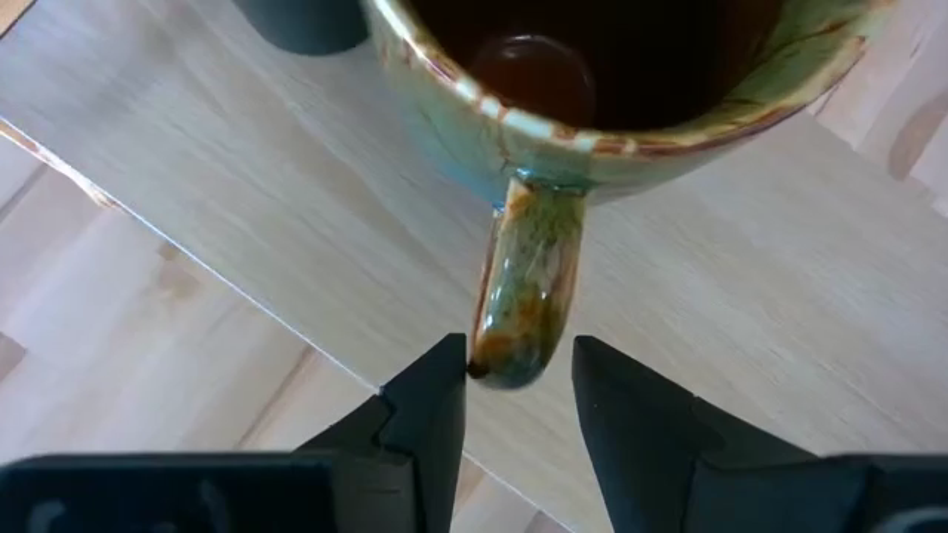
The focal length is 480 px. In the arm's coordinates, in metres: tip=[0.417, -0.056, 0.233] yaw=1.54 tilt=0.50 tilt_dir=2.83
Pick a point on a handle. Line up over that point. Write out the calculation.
Handle: at (522, 320)
Going straight down, the gripper lands at: (467, 345)
Error right in the image ~ -0.004 m
Error up in the image ~ 0.007 m
Image right, in the arm's axes = (cos(yaw), sin(yaw)) = (cos(1.54), sin(1.54)) = (0.031, 1.000)
Image up, in the arm's axes = (-sin(yaw), cos(yaw)) = (-1.000, 0.031)
Move = error right * image right + error up * image up = -0.004 * (0.031, 1.000) + 0.007 * (-1.000, 0.031) = (-0.007, -0.004) m
Target = tip + move = (0.417, -0.056) + (-0.007, -0.004) = (0.410, -0.060) m
Distance to move = sqrt((-0.007)**2 + (-0.004)**2) = 0.008 m
Already lined up (within 0.02 m)? 0.008 < 0.02, so yes
